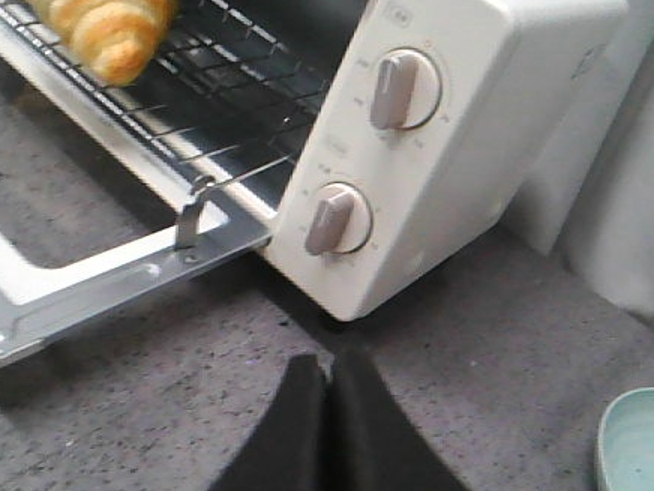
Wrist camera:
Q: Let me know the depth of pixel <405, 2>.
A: 0.32 meters.
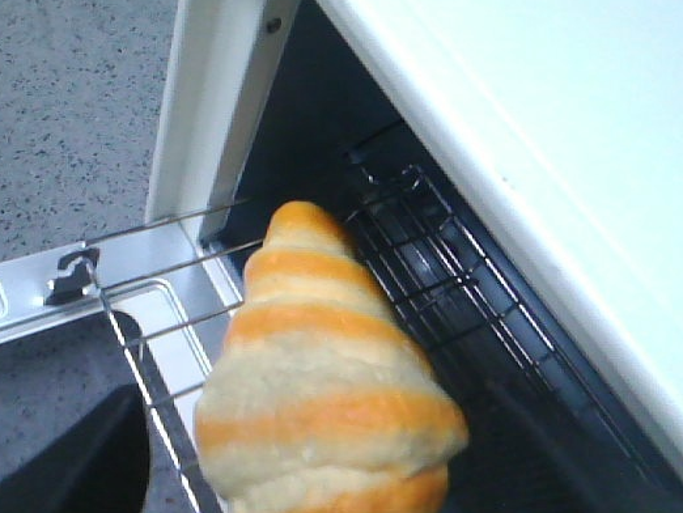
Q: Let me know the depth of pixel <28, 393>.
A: 0.26 meters.
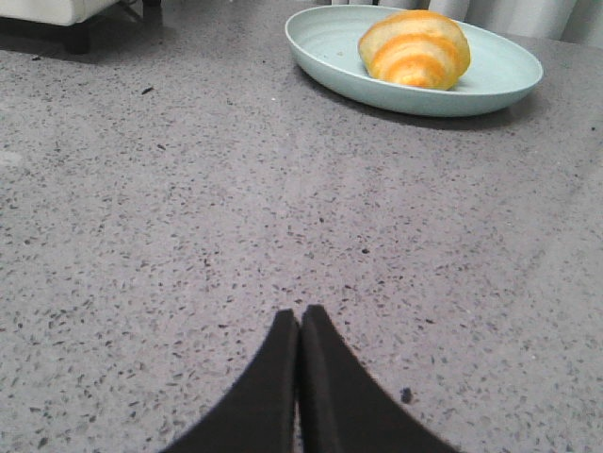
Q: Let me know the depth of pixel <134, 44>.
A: 0.37 meters.
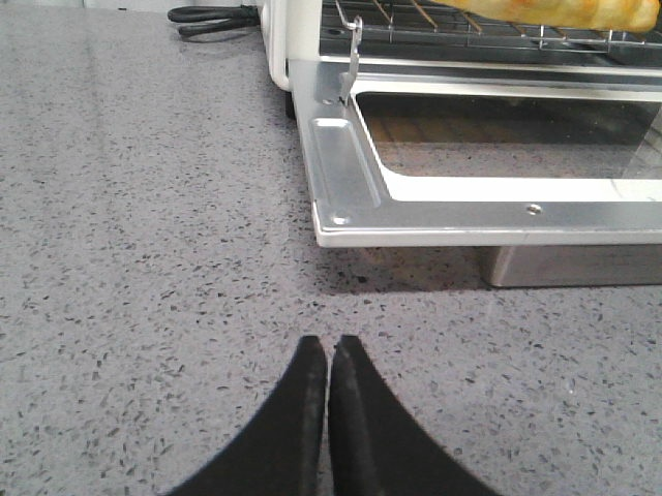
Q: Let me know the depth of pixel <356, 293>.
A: 0.20 meters.
